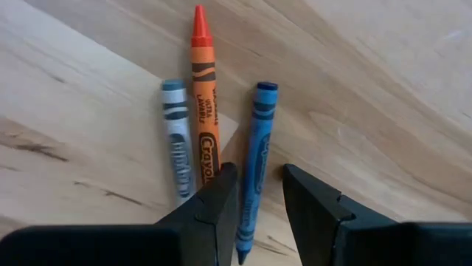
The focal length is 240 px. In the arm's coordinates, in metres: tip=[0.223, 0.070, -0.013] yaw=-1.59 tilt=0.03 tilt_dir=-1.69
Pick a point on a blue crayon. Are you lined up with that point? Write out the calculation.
Blue crayon: pixel (266, 91)
Going straight down, the gripper lands at: (264, 173)
Error right in the picture ≈ -0.002 m
Error up in the picture ≈ 0.038 m
Picture right, in the arm's axes = (cos(yaw), sin(yaw)) = (cos(-1.59), sin(-1.59)) = (-0.019, -1.000)
Picture up, in the arm's axes = (-sin(yaw), cos(yaw)) = (1.000, -0.019)
Move = error right * picture right + error up * picture up = -0.002 * (-0.019, -1.000) + 0.038 * (1.000, -0.019) = (0.038, 0.001) m
Target = tip + move = (0.223, 0.070) + (0.038, 0.001) = (0.261, 0.071) m
Distance to move = sqrt(0.038^2 + 0.001^2) = 0.038 m
Lined up (within 0.02 m)? 0.038 >= 0.02, so no
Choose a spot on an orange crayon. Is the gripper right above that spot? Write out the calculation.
Orange crayon: pixel (203, 76)
Going straight down, the gripper lands at: (264, 173)
Error right in the picture ≈ -0.025 m
Error up in the picture ≈ 0.045 m
Picture right, in the arm's axes = (cos(yaw), sin(yaw)) = (cos(-1.59), sin(-1.59)) = (-0.019, -1.000)
Picture up, in the arm's axes = (-sin(yaw), cos(yaw)) = (1.000, -0.019)
Move = error right * picture right + error up * picture up = -0.025 * (-0.019, -1.000) + 0.045 * (1.000, -0.019) = (0.045, 0.024) m
Target = tip + move = (0.223, 0.070) + (0.045, 0.024) = (0.268, 0.094) m
Distance to move = sqrt(0.045^2 + 0.024^2) = 0.051 m
Lined up (within 0.02 m)? 0.051 >= 0.02, so no
